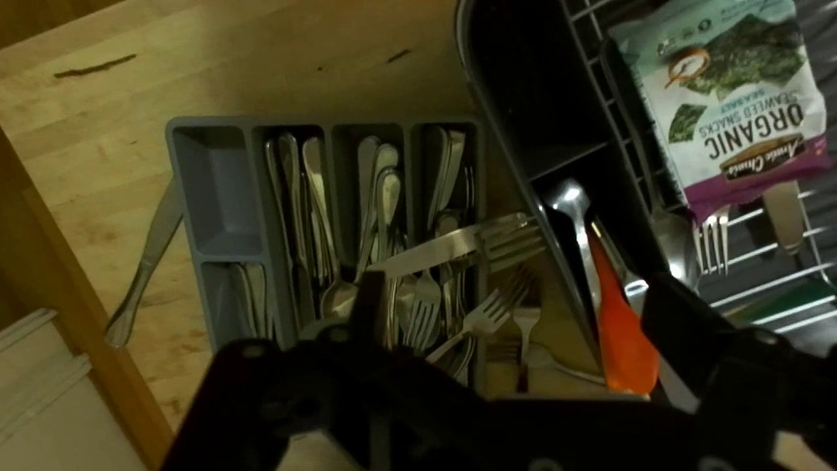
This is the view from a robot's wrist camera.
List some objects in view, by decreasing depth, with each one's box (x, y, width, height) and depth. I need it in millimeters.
silver table knife: [105, 177, 77, 170], 456 mm
gray cutlery tray: [166, 116, 321, 235], 450 mm
silver spoon: [303, 137, 55, 180], 429 mm
silver spoon: [600, 41, 100, 249], 348 mm
black dish rack: [456, 0, 381, 355], 331 mm
seaweed snack bag: [609, 0, 221, 223], 287 mm
silver spoon: [544, 179, 58, 140], 286 mm
orange spatula: [587, 228, 72, 167], 254 mm

